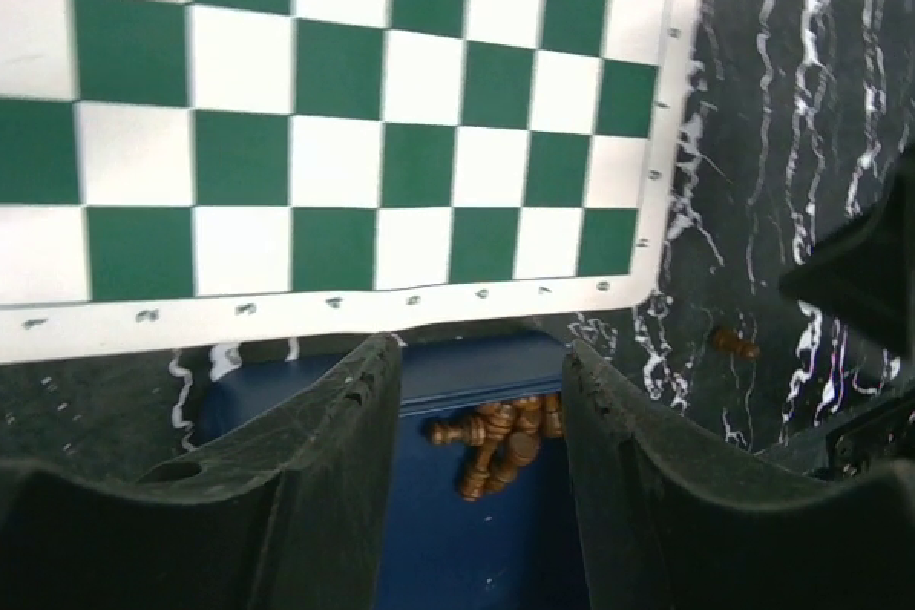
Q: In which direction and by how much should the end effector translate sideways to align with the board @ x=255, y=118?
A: 0.088 m to the left
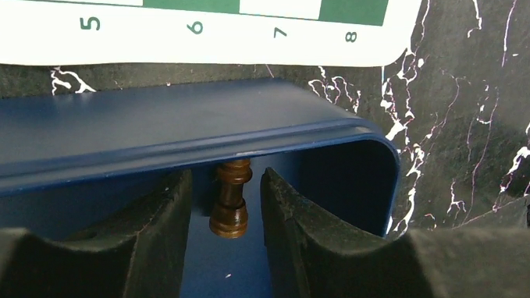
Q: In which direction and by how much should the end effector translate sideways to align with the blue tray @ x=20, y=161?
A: 0.044 m to the left
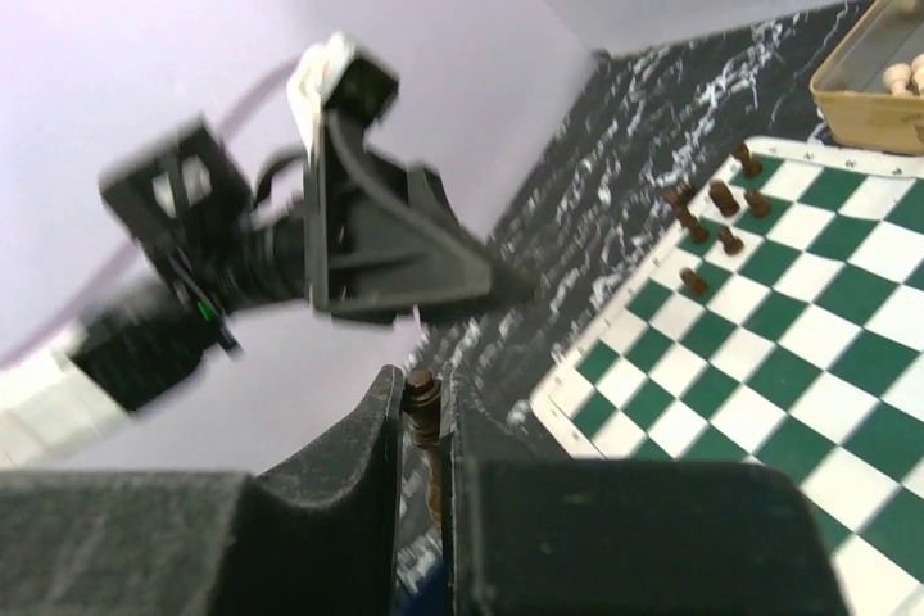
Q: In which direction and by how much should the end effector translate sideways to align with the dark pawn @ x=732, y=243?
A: 0.242 m to the right
